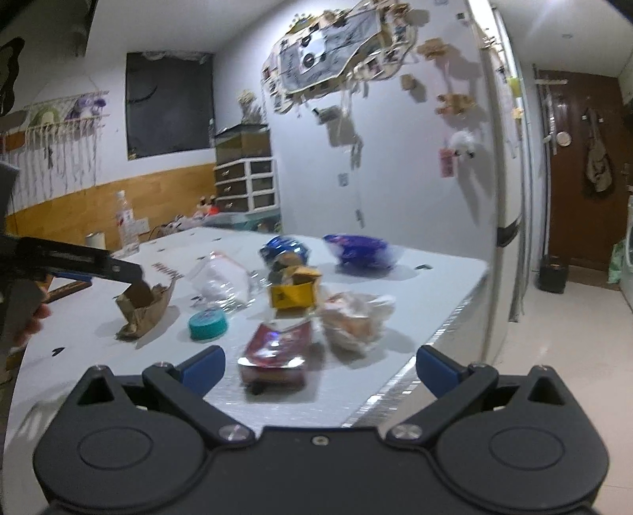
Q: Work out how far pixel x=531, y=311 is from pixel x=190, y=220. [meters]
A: 2.209 meters
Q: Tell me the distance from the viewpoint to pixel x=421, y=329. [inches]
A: 11.3 inches
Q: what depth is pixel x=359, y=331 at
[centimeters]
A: 26.1 centimeters
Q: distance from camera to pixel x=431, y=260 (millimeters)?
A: 495 millimeters
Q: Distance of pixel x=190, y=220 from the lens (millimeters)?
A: 1496 millimeters
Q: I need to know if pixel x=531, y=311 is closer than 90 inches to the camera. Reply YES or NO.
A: YES
